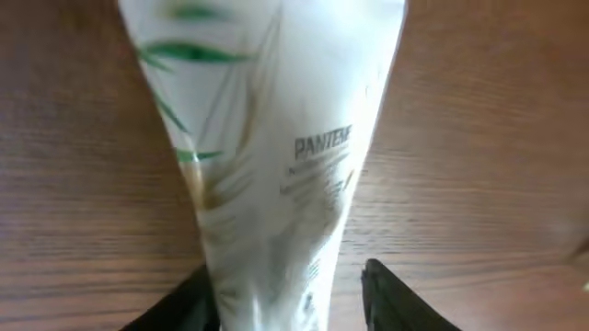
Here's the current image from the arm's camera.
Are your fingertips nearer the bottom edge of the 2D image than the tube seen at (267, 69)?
yes
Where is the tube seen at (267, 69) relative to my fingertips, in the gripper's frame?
0.7 cm left; 6.1 cm up; 1.5 cm forward
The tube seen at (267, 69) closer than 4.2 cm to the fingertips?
no
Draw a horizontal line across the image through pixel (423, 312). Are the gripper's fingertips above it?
yes
